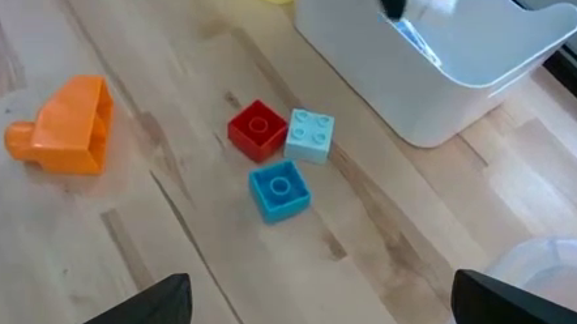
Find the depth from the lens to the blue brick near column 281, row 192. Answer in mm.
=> 283 millimetres
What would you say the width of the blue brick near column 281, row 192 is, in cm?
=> 3.6 centimetres
